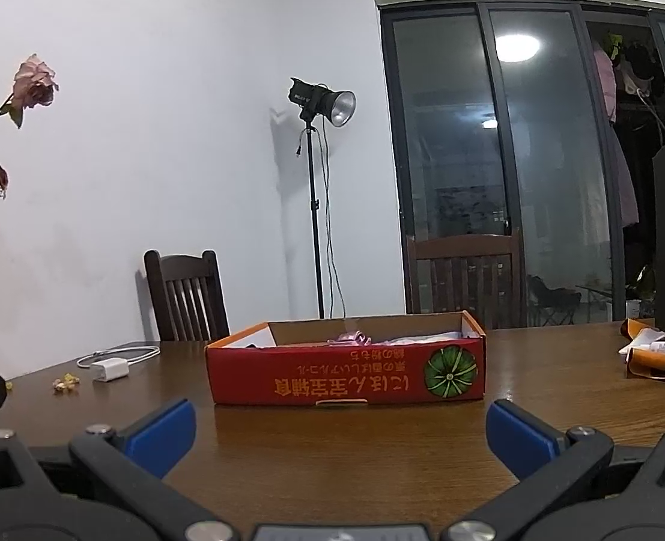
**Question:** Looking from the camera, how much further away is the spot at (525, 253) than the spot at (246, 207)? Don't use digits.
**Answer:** thirty-one centimetres

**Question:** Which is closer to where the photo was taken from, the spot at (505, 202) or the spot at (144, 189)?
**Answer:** the spot at (144, 189)

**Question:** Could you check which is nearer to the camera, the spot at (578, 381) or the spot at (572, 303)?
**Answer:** the spot at (578, 381)

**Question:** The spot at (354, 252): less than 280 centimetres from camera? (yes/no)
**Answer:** yes

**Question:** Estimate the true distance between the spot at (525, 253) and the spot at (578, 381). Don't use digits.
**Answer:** one hundred eighty-eight centimetres

